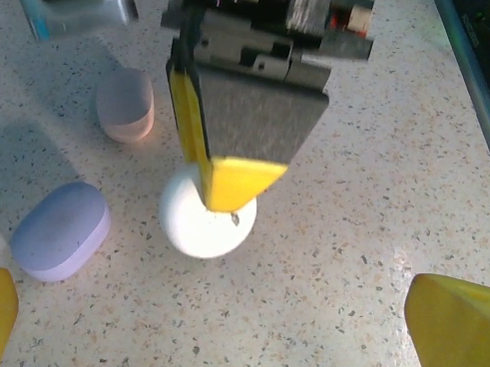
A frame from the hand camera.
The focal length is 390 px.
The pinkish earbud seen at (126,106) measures 4.1 centimetres across.
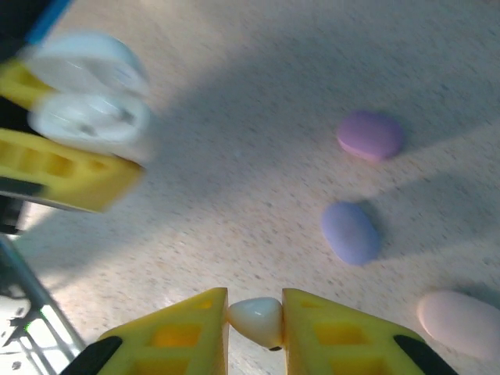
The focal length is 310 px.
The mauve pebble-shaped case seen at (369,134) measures 6.0 centimetres across.
